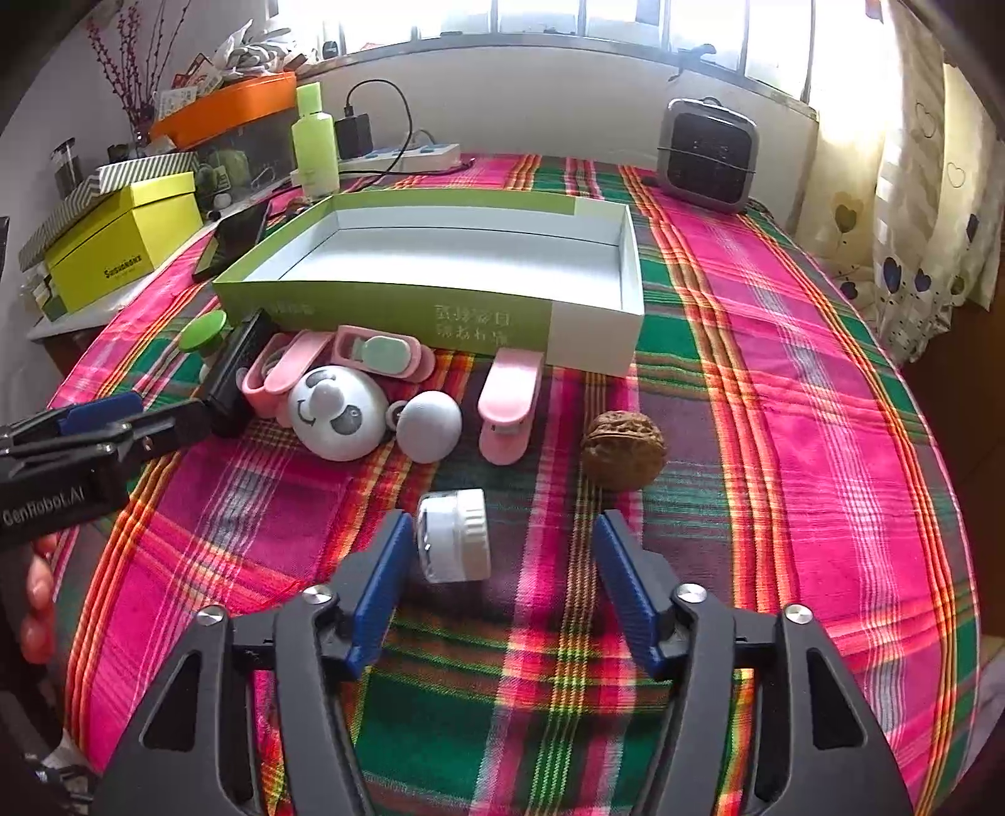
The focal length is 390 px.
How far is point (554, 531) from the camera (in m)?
0.126
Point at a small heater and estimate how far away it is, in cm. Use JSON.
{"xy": [706, 154], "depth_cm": 31.4}
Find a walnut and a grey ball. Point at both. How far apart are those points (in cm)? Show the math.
Walnut: at (622, 448), depth: about 12.2 cm
Grey ball: at (431, 423), depth: about 13.0 cm
Gap in the image plane: about 6.4 cm
Depth gap = 13.0 - 12.2 = 0.8 cm
Total distance = sqrt(gap in the image plane^2 + depth gap^2) = sqrt(6.4^2 + 0.8^2) = 6.4 cm
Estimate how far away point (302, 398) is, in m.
0.137
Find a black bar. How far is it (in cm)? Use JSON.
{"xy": [235, 383], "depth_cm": 14.7}
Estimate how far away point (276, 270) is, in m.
0.233
